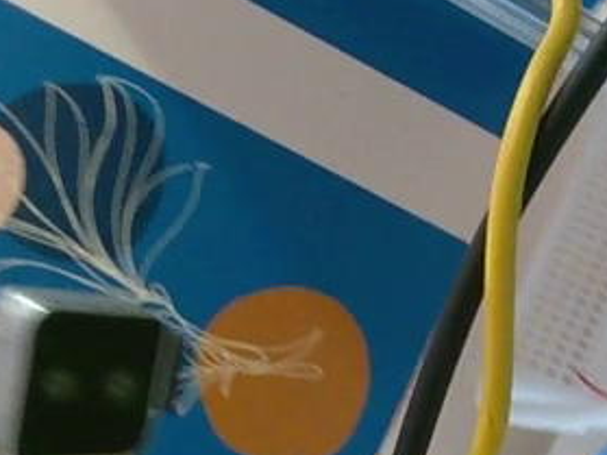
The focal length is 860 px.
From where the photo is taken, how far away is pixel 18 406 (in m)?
0.215

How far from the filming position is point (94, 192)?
777 mm

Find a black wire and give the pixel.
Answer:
[418,440]

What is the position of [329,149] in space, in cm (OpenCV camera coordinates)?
(2.6, -7.1, 81.2)

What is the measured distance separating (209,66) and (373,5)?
0.551 ft

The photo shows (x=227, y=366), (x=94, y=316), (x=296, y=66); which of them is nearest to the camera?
(x=94, y=316)

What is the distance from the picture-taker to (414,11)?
0.847m

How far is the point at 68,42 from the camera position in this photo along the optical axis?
0.799 m

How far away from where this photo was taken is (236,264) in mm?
780

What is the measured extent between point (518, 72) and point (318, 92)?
0.661ft

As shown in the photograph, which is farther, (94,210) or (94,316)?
(94,210)

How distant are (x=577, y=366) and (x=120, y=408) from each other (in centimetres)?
49.6

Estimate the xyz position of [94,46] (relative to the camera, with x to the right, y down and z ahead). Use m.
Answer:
(-0.184, -0.158, 0.802)

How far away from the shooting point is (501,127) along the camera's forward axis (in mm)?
838

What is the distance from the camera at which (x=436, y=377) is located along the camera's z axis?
3.15 inches

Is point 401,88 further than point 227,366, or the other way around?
point 401,88

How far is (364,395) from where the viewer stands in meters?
0.770

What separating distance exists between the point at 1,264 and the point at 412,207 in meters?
0.369
